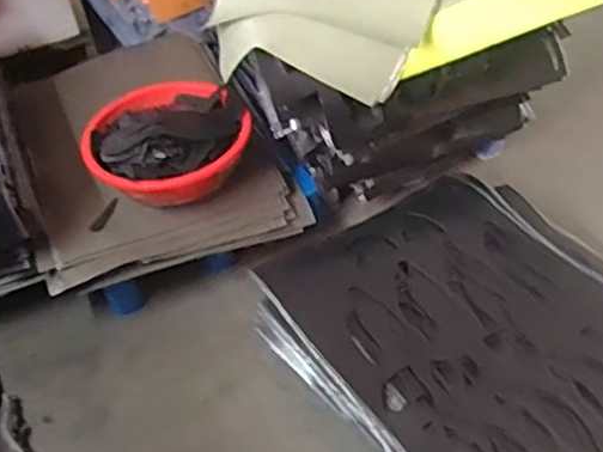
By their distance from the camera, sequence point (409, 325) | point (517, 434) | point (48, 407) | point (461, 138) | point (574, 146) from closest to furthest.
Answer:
1. point (517, 434)
2. point (409, 325)
3. point (48, 407)
4. point (461, 138)
5. point (574, 146)

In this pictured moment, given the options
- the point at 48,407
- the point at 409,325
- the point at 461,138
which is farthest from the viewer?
the point at 461,138

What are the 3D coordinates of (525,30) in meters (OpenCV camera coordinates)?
(0.497, -0.432, 1.597)

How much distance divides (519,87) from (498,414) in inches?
34.76

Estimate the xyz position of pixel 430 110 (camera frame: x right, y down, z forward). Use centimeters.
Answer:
(30.8, -27.5, 171.9)

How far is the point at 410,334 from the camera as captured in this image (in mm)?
1414

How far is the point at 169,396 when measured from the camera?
1.653 metres

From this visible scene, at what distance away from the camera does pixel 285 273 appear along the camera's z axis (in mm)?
1623

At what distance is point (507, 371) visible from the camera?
1.357 m

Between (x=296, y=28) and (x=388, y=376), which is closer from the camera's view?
(x=388, y=376)

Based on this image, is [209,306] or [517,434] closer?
[517,434]

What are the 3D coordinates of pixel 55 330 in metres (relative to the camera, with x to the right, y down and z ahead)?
(-0.589, 0.252, 1.714)

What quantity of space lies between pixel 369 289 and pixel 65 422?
0.778m

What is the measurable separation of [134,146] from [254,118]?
302mm

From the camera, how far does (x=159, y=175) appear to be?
174.9 cm

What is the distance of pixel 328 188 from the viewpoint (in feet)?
6.268

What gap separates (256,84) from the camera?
5.942 ft

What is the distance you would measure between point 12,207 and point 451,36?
1.035m

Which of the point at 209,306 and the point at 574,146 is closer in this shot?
the point at 209,306

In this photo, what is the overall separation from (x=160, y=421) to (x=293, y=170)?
2.299ft

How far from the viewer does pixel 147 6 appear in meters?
2.429

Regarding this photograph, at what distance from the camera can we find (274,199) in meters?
1.804

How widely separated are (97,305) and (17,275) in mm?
197
